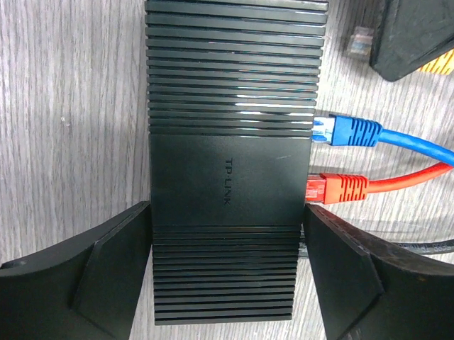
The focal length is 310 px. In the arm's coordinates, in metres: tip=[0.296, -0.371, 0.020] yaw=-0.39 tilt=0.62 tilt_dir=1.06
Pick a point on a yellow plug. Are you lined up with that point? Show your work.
Yellow plug: at (453, 60)
Going straight down, the gripper lands at: (226, 208)
Gap right in the image ≈ 0.093 m
Gap up in the image ≈ 0.068 m
Image right, in the arm's axes = (cos(yaw), sin(yaw)) = (cos(-0.39), sin(-0.39)) = (0.925, -0.380)
Image up, in the arm's axes = (-sin(yaw), cos(yaw)) = (0.380, 0.925)
Move = gap right · image right + gap up · image up = 0.093 · (0.925, -0.380) + 0.068 · (0.380, 0.925) = (0.112, 0.028) m
Goal = tip + move = (0.296, -0.371) + (0.112, 0.028) = (0.408, -0.343) m
Distance to move = √(0.112² + 0.028²) = 0.115 m
Lined up (within 0.02 m)? 0.115 ≥ 0.02, so no
